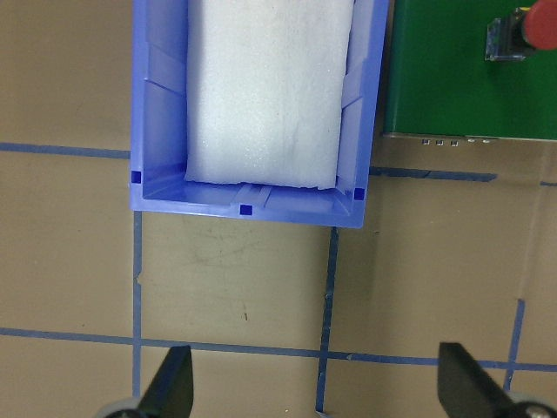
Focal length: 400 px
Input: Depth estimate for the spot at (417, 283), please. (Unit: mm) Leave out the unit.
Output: 496
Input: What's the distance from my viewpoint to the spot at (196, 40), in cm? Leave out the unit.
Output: 42.3
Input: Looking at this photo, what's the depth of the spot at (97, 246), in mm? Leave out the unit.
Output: 494
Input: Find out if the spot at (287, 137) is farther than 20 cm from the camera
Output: Yep
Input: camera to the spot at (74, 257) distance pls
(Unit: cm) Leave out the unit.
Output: 49.7
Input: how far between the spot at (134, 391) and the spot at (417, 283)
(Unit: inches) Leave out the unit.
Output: 15.3
